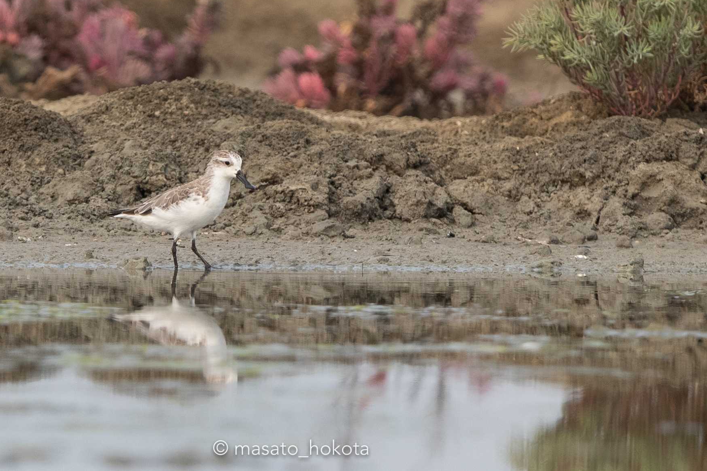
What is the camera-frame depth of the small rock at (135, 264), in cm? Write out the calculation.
Edge pixels: (122, 266), (150, 263)
Real size parallel to the image plane ~ 23.9 cm
Size in pixels = sqrt((150 - 122)**2 + (266 - 263)**2) = 28 px
Focal length ~ 1150 px
Distance = focal length * real size / size in pixels = 1150 * 23.9 / 28 = 981.6 cm
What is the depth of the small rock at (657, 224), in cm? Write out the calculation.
Edge pixels: (644, 222), (674, 222)
Real size parallel to the image plane ~ 28.8 cm
Size in pixels = 674 - 644 = 30 px
Distance = focal length * real size / size in pixels = 1150 * 28.8 / 30 = 1104.0 cm
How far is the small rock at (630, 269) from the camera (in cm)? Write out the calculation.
Edge pixels: (616, 270), (644, 270)
Real size parallel to the image plane ~ 23.8 cm
Size in pixels = 644 - 616 = 28 px
Distance = focal length * real size / size in pixels = 1150 * 23.8 / 28 = 977.5 cm
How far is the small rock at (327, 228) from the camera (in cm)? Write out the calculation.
Edge pixels: (311, 227), (345, 231)
Real size parallel to the image plane ~ 32.4 cm
Size in pixels = sqrt((345 - 311)**2 + (231 - 227)**2) = 34 px
Distance = focal length * real size / size in pixels = 1150 * 32.4 / 34 = 1095.9 cm
